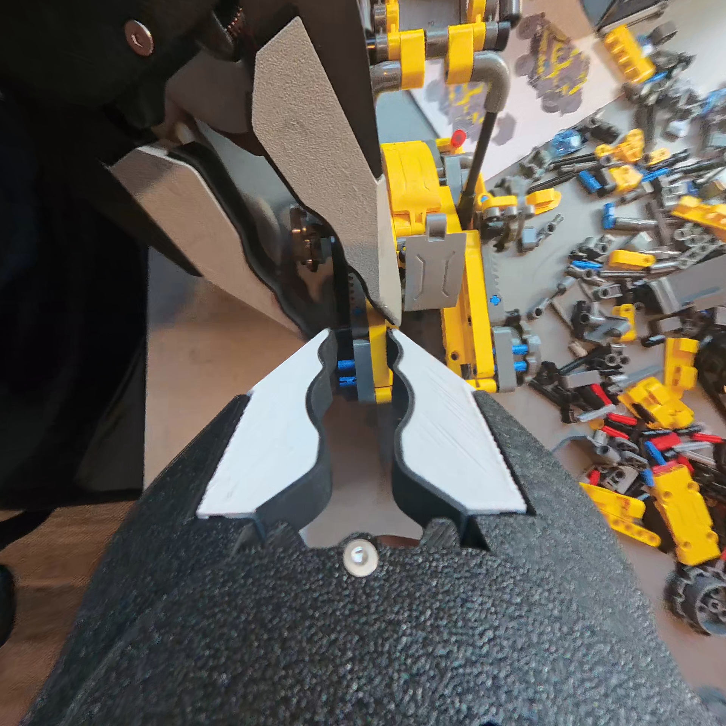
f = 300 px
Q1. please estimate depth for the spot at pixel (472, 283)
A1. 142 mm

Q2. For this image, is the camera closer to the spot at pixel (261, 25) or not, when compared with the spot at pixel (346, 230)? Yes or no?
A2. Yes

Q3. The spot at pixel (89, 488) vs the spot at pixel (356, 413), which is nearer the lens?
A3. The spot at pixel (356, 413)

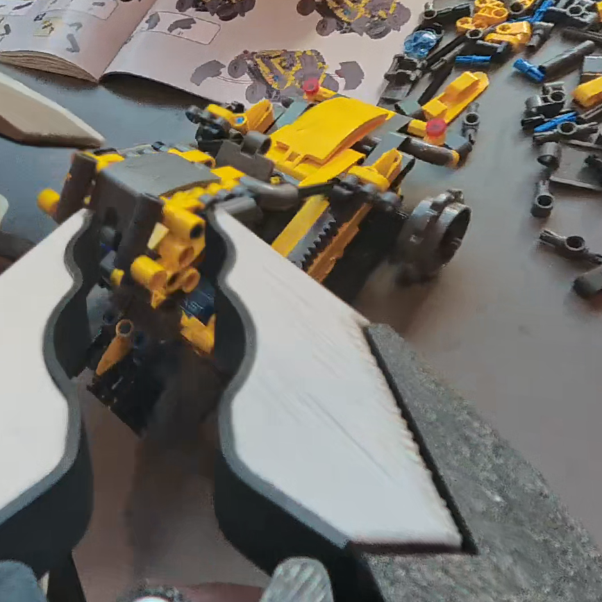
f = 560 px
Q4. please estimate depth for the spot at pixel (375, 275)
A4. 269 mm

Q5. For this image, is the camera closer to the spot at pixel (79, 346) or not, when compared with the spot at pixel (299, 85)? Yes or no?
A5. Yes

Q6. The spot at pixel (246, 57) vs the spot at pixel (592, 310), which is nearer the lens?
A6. The spot at pixel (592, 310)

